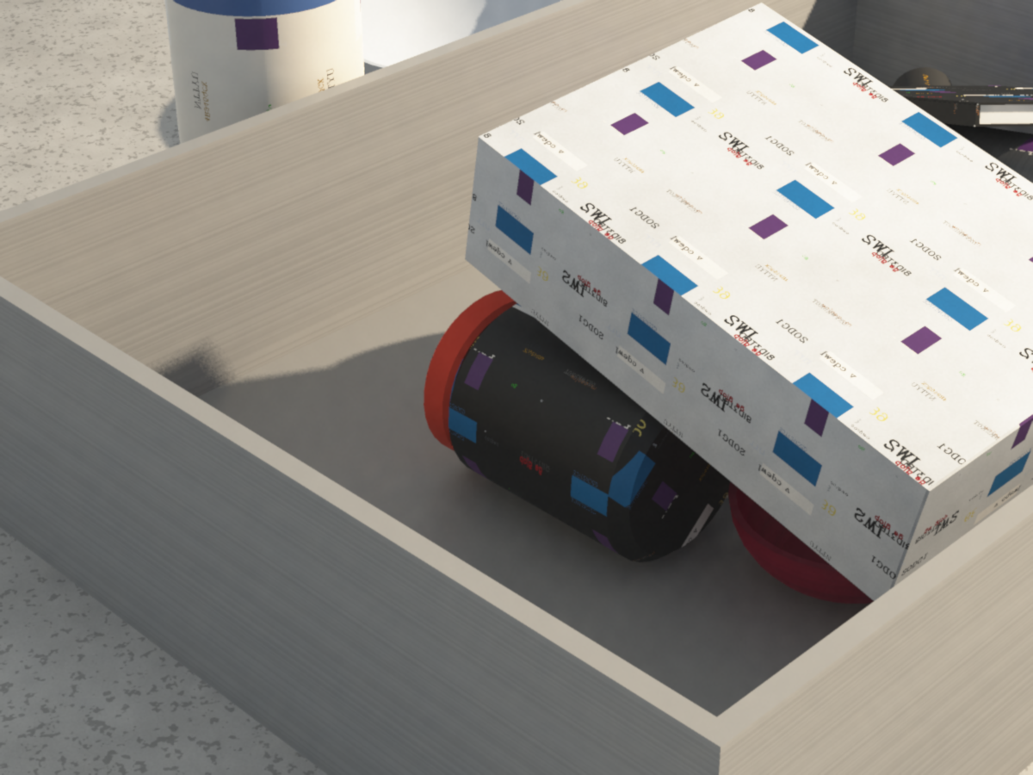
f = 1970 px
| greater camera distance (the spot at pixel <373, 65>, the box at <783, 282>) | the spot at pixel <373, 65> |
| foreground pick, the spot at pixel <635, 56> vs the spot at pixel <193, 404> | the spot at pixel <193, 404> |
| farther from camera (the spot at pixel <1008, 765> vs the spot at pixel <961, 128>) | the spot at pixel <961, 128> |
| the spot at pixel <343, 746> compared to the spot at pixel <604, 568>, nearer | the spot at pixel <343, 746> |
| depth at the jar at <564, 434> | 74.4 centimeters |
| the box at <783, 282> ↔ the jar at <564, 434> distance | 10.7 centimeters |
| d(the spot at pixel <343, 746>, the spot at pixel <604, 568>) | 15.1 centimeters |
